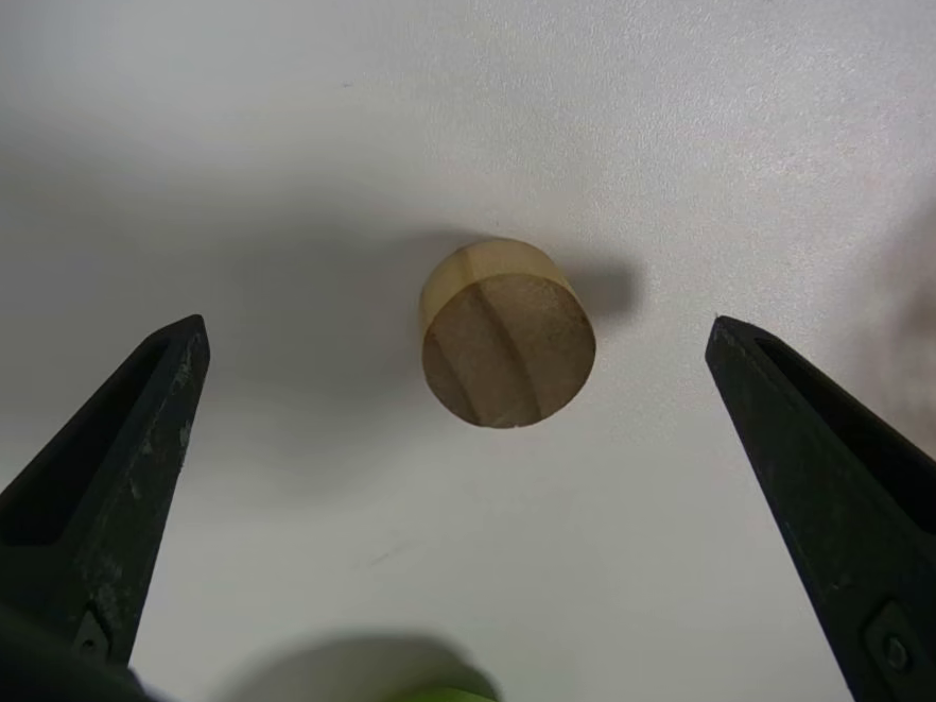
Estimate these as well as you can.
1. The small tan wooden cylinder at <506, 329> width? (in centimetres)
Around 3.1 centimetres across.
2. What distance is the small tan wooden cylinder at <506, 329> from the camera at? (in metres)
Maybe 0.125 metres.
